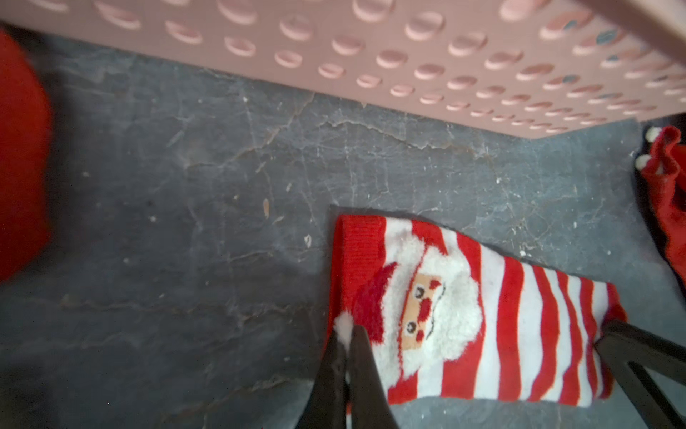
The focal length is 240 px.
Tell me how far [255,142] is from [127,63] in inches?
1.80

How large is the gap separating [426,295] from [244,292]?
82 mm

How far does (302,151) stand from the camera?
103 millimetres

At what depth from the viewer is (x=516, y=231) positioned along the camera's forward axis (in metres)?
0.154

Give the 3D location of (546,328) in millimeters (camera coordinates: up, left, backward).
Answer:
(-72, -128, -153)

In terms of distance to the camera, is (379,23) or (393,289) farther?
(393,289)

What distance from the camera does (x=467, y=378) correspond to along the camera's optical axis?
126 millimetres

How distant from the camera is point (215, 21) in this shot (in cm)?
6.4

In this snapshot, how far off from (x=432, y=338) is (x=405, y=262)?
3.8 centimetres

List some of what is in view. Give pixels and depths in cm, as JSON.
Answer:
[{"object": "pink perforated basket", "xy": [408, 56], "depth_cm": 7.5}]

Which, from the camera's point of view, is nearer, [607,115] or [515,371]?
[607,115]

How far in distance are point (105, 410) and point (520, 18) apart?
15.7cm

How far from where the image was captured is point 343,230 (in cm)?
10.6

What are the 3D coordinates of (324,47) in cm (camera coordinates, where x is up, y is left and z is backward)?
(4.5, 0.7, -7.3)

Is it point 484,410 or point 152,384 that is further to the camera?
point 484,410

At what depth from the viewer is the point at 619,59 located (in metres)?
0.071

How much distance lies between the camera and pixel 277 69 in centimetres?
8.5

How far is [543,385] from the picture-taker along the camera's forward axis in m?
0.150
